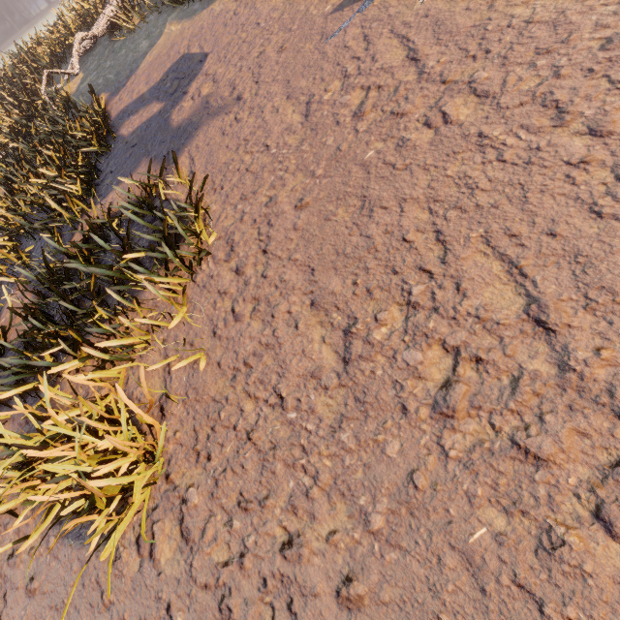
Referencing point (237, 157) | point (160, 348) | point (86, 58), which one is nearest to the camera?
point (160, 348)

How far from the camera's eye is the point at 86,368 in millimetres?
5855

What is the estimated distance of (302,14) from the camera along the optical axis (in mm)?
7617

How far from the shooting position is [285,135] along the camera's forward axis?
6180mm

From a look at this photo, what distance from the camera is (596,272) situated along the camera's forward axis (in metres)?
3.09

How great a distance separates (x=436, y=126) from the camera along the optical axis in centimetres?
462

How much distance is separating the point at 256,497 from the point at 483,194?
461 centimetres

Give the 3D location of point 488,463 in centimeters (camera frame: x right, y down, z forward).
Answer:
(165, 142, 287)

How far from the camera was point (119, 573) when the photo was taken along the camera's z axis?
404 centimetres

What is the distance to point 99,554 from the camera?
4.25 m

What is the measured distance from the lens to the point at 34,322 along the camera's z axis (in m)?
6.16

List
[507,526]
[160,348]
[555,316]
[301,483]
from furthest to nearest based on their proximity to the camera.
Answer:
[160,348] > [301,483] > [555,316] > [507,526]

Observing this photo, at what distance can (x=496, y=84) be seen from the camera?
444 cm

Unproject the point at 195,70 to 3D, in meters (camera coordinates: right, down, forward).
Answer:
(-3.41, -7.12, 9.21)

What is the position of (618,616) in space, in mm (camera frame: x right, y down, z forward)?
(2218, 2204, 2229)

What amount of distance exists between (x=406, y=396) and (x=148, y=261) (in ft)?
18.8

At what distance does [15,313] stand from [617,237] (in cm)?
1034

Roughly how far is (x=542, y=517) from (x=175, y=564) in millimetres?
3968

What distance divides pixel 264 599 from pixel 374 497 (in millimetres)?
1576

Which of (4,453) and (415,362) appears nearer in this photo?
(415,362)

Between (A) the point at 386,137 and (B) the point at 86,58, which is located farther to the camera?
(B) the point at 86,58

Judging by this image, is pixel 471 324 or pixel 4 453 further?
pixel 4 453

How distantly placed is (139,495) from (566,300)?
528 cm
